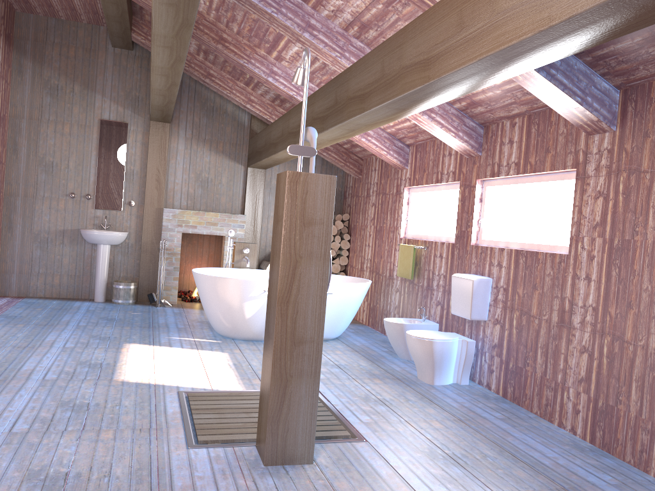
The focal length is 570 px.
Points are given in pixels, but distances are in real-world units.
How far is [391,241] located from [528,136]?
2.64 m

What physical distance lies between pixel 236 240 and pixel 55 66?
3243 millimetres

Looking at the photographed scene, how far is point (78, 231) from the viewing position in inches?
297

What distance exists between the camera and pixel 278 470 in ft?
9.18

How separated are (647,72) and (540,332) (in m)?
1.83

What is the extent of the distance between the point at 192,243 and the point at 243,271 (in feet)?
9.19

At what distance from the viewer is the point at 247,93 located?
742 centimetres

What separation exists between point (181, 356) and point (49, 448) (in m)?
2.08

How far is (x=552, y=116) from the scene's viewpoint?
410 centimetres

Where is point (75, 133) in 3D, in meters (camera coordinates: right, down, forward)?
(-3.31, -1.48, 7.47)

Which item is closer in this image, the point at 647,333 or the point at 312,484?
the point at 312,484

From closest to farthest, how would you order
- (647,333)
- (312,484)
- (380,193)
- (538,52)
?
(538,52), (312,484), (647,333), (380,193)

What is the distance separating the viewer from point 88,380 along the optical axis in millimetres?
4020

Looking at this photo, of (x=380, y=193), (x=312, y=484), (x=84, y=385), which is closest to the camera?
(x=312, y=484)

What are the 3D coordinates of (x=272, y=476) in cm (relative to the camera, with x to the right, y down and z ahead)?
(-27, 111, 272)

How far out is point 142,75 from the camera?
7684mm

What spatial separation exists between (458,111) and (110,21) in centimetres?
421

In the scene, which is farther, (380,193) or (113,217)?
(113,217)

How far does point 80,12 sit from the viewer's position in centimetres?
704

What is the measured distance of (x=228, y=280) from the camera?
5508 millimetres

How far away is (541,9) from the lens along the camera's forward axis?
80.6 inches

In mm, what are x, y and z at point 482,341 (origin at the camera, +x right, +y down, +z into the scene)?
(1304, 809, 4767)

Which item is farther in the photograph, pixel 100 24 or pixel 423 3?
pixel 100 24
